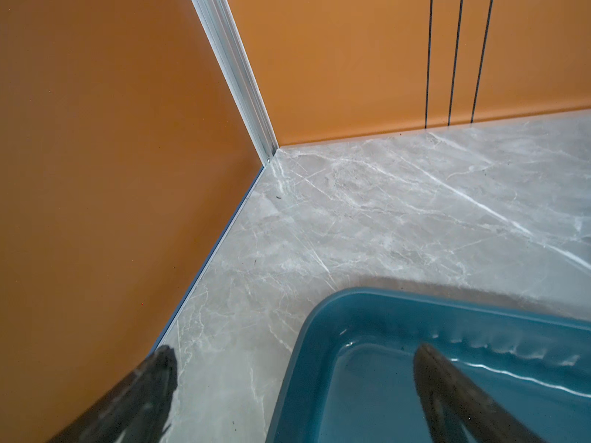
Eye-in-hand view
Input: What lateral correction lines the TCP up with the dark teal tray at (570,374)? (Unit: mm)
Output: right: 182 millimetres
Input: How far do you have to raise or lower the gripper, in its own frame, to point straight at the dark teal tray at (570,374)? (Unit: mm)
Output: down: 71 millimetres
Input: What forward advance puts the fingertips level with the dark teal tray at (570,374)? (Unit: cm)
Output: 3.8 centimetres
